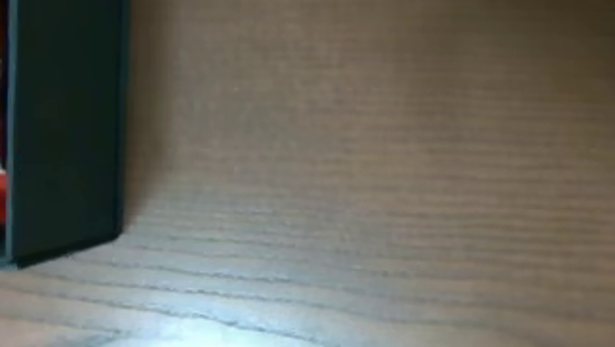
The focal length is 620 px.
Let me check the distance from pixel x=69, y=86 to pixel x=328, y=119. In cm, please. ~10.3 centimetres
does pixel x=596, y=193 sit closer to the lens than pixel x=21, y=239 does nope
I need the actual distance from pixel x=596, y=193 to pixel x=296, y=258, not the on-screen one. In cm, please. ~13.3 centimetres
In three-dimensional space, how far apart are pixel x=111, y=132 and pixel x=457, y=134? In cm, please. ~14.7 centimetres
